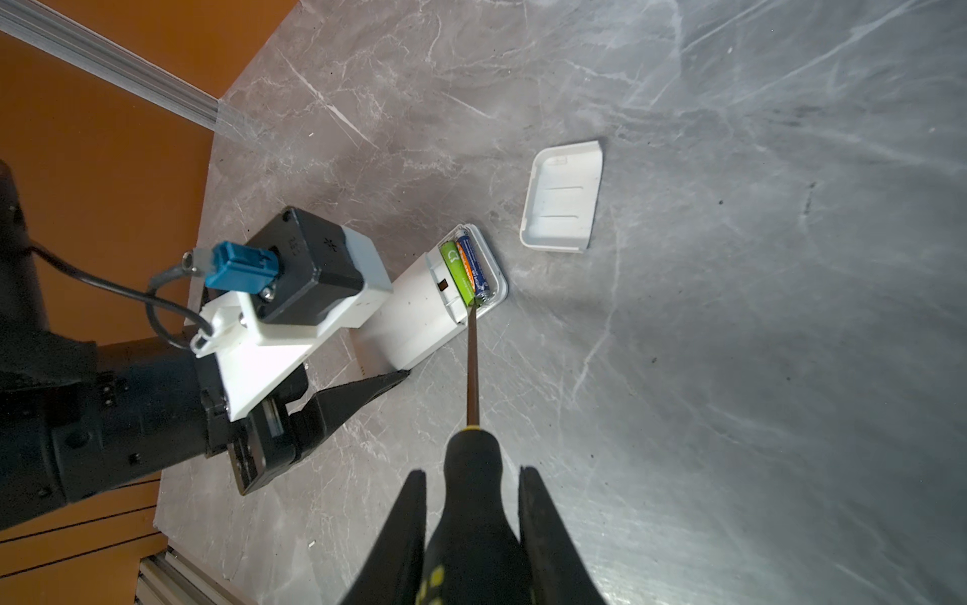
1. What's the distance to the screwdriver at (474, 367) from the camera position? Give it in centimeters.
roughly 14.3 cm
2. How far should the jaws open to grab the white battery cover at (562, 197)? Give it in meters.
roughly 0.040 m
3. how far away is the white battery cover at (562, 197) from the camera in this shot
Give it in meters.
roughly 0.194 m
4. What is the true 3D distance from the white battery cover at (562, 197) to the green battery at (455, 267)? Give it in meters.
roughly 0.074 m
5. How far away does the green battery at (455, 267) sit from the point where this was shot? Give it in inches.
roughly 8.2 in
